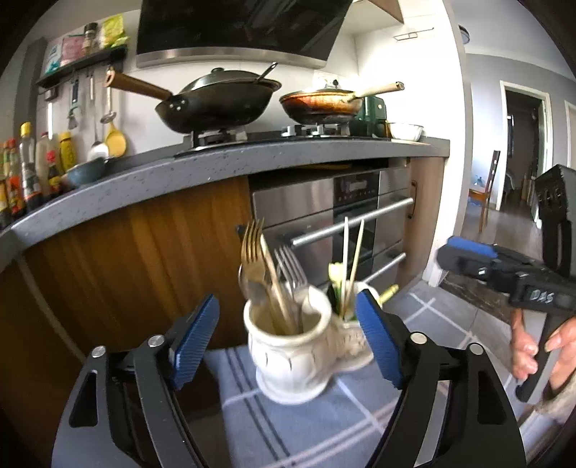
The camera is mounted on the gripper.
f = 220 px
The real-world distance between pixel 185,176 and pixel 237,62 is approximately 82cm.
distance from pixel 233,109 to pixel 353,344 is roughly 56cm
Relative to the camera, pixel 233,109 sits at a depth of 48cm.
